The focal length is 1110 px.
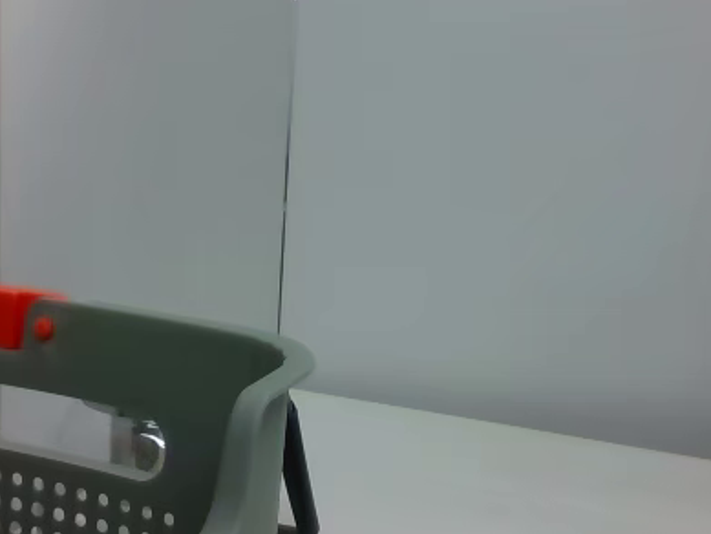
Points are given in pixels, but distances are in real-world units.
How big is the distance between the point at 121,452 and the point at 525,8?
498 millimetres

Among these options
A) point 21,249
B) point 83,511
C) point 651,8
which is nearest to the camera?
point 83,511

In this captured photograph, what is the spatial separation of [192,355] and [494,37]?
0.595 m

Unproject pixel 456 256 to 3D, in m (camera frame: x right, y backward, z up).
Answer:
(0.084, -0.949, 0.008)

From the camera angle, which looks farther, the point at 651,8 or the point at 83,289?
the point at 651,8

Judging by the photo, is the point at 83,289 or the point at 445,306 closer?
the point at 83,289

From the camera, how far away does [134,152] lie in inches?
29.53

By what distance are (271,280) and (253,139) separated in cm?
13.4

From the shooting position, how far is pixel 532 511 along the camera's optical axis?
74.2cm

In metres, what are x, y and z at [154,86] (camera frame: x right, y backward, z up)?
(-0.139, -0.764, 0.125)

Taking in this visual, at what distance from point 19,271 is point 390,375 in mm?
416

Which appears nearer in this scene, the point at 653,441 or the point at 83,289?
the point at 83,289

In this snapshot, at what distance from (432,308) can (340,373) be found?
10.2 cm

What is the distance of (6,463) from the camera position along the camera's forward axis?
1.410 ft

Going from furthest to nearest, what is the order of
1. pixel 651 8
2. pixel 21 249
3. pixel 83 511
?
1. pixel 651 8
2. pixel 21 249
3. pixel 83 511

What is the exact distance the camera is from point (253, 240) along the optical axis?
938 mm

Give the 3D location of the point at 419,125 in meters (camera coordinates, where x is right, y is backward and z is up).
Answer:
(0.053, -0.942, 0.119)

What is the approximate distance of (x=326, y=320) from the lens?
0.983 m

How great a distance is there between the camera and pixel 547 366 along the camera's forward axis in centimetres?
94.5

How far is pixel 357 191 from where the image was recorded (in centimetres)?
96.2

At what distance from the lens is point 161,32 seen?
767 millimetres

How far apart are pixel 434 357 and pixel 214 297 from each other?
20.4cm

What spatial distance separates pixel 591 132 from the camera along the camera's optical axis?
2.995 ft
